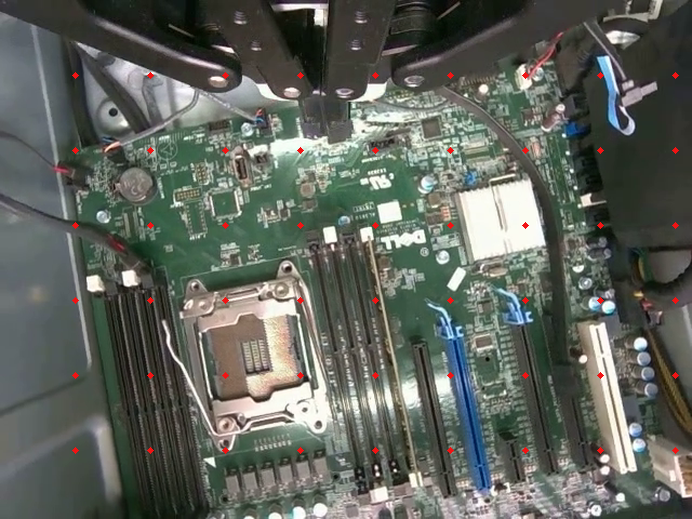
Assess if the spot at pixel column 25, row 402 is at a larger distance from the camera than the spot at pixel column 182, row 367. no
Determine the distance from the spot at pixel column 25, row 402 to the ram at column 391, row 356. 18.0 cm
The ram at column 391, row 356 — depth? 24.2 cm
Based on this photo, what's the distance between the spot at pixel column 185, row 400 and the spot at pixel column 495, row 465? 18.7 cm
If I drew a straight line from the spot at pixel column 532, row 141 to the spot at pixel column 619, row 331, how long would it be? 12.6 cm
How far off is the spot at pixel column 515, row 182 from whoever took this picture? 25.0 cm
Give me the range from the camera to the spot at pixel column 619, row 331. 25.3 cm
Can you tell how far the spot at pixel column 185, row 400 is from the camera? 24.7 cm
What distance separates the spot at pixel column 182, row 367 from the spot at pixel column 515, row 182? 21.8 cm
